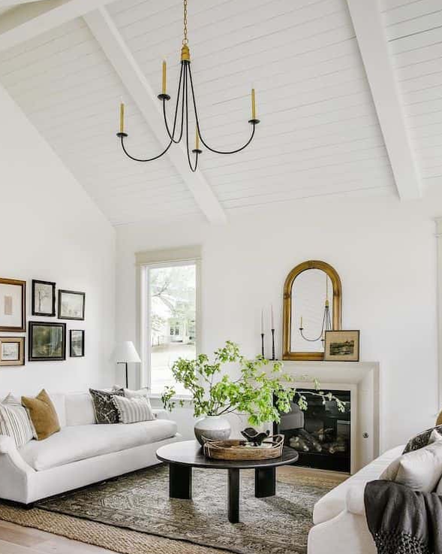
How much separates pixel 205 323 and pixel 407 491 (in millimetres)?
4029

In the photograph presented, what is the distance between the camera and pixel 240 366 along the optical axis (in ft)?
20.6

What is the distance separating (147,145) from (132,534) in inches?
149

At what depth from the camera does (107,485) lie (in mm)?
4855

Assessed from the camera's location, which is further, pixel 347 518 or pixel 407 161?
pixel 407 161

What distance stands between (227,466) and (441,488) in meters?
1.37

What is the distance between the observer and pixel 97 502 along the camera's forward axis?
4.38 metres

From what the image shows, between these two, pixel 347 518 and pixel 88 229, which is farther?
pixel 88 229

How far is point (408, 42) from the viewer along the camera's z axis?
14.4 feet

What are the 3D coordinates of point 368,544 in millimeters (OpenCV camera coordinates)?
(697, 1267, 2874)

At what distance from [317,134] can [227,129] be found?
84 centimetres

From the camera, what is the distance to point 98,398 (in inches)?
222

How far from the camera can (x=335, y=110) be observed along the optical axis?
5.11 metres

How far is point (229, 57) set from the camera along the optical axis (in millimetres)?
4995

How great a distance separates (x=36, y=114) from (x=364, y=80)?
337 centimetres

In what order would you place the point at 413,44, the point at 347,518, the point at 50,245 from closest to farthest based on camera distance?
the point at 347,518 → the point at 413,44 → the point at 50,245

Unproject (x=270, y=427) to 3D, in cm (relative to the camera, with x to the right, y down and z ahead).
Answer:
(49, 149, 598)

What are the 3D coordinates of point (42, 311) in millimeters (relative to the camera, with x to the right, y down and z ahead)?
(-1875, 362, 6255)

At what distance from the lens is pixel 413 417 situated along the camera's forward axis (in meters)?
5.36

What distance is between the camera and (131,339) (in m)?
7.16

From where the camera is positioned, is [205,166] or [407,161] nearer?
[407,161]

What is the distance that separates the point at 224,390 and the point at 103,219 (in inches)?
148

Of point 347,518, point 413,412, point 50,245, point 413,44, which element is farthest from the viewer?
point 50,245
